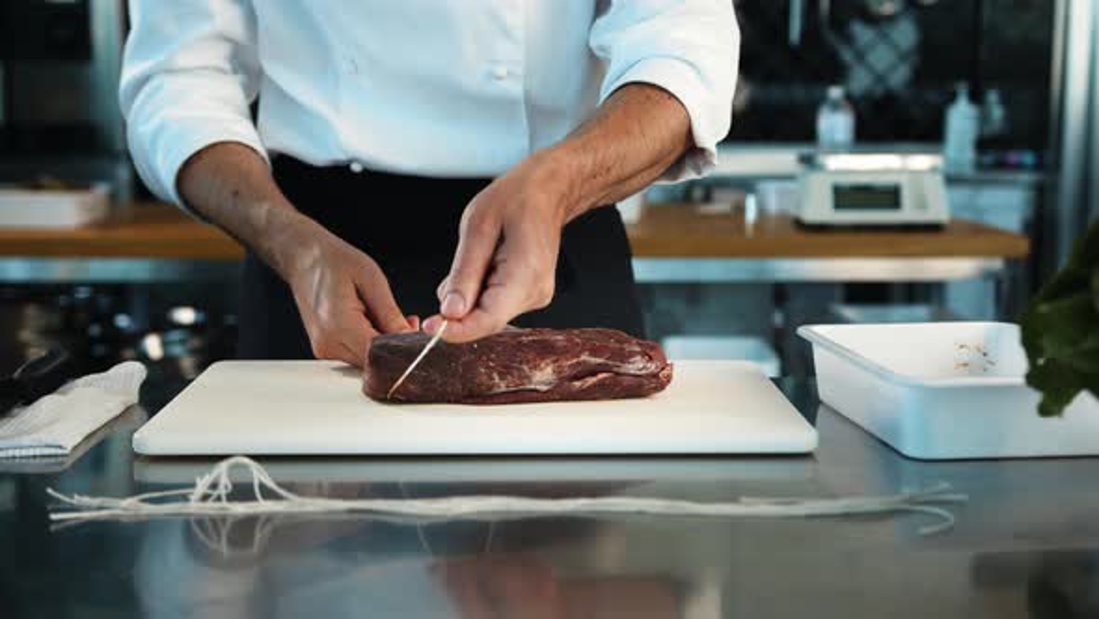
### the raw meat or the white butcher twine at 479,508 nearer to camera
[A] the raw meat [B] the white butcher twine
B

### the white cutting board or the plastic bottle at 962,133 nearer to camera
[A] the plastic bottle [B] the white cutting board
B

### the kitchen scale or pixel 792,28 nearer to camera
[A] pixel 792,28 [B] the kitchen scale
B

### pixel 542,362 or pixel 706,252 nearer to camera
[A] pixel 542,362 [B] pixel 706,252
A

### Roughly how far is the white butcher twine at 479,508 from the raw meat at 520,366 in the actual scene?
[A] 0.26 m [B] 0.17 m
A

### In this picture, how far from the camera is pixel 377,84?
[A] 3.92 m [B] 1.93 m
B

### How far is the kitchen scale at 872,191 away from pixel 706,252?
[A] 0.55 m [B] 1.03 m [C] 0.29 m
C

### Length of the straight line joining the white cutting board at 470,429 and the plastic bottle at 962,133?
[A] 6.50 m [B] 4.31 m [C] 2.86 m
C

